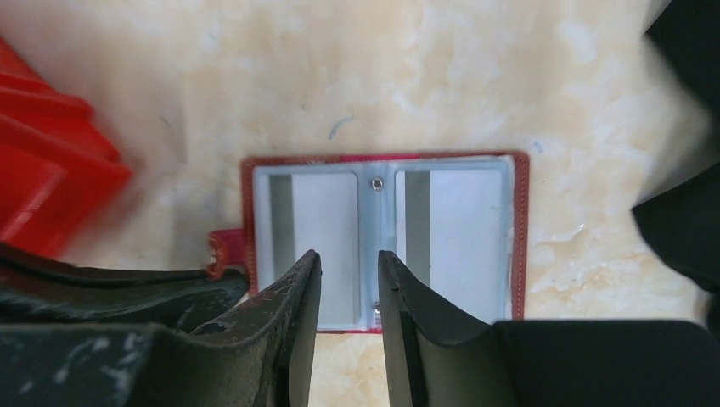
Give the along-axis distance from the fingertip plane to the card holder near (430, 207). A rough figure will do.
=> 5cm ahead.
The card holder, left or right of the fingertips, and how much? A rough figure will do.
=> Something like 4cm right.
